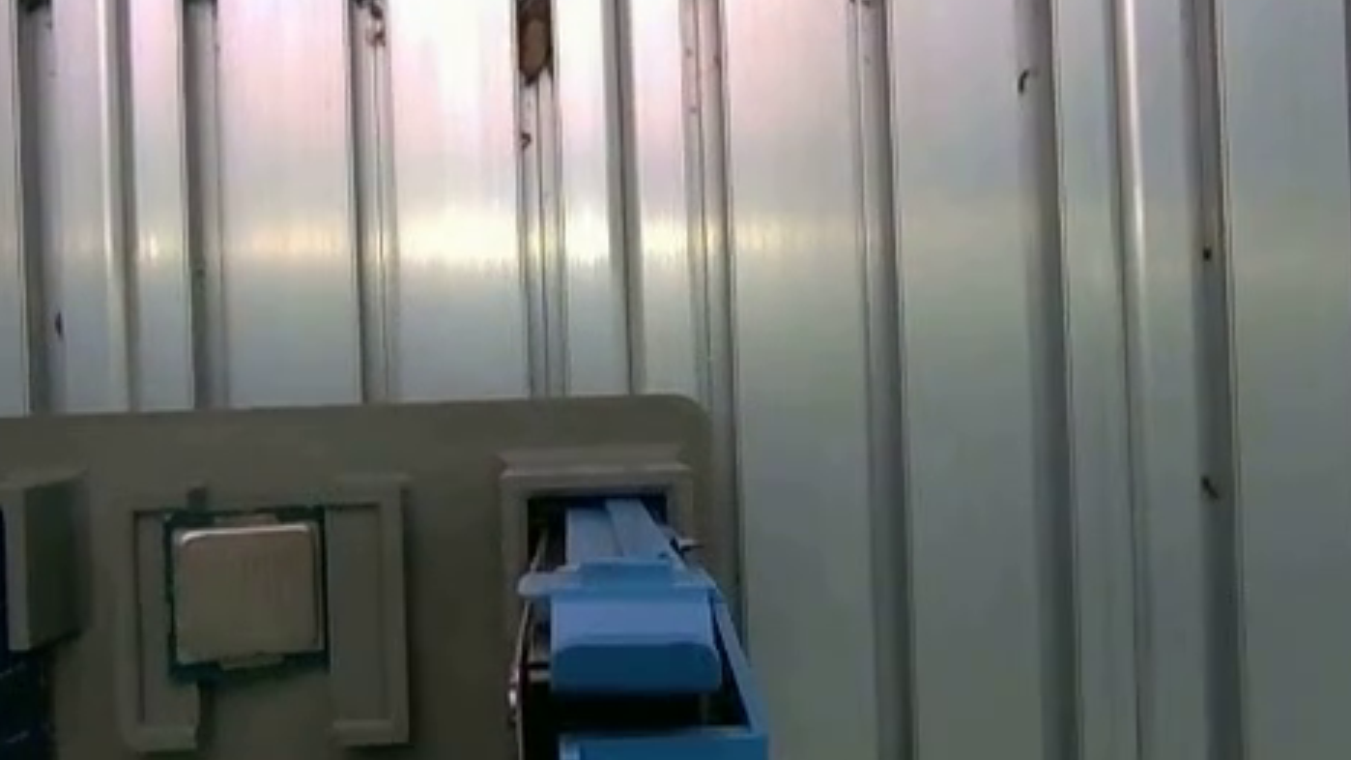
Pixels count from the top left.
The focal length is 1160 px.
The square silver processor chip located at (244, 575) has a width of 31 millimetres.
